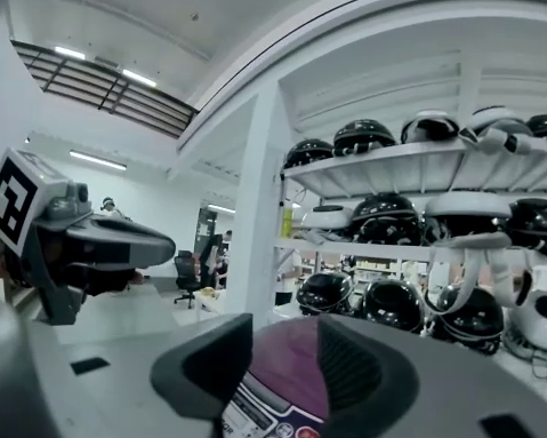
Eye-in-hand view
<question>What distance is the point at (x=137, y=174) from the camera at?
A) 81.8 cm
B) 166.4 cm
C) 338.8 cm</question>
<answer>C</answer>
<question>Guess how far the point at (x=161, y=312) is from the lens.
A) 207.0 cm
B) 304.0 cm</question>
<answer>A</answer>
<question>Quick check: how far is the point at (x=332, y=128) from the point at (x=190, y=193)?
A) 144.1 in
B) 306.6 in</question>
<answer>A</answer>
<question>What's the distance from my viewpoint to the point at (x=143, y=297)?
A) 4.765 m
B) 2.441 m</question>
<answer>B</answer>
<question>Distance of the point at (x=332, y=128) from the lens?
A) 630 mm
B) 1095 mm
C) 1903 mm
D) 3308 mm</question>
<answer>C</answer>
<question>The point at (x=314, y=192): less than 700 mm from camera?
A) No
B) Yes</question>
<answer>A</answer>
